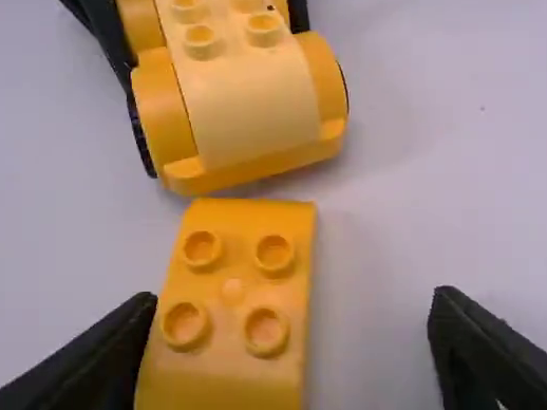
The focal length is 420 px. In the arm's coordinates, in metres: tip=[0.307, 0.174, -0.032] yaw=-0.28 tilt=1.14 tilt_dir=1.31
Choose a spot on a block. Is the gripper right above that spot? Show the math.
Block: at (231, 300)
Where the gripper would land: (296, 313)
Offset right in the image ≈ -0.013 m
Offset up in the image ≈ -0.001 m
Image right, in the arm's axes = (cos(yaw), sin(yaw)) = (cos(-0.28), sin(-0.28)) = (0.961, -0.276)
Image up, in the arm's axes = (-sin(yaw), cos(yaw)) = (0.276, 0.961)
Move = offset right × image right + offset up × image up = -0.013 × (0.961, -0.276) + (-0.001) × (0.276, 0.961) = (-0.013, 0.003) m
Target = tip + move = (0.307, 0.174) + (-0.013, 0.003) = (0.294, 0.177) m
Distance to move = √((-0.013)² + 0.003²) = 0.013 m
Lined up (within 0.02 m)? 0.013 < 0.02, so yes
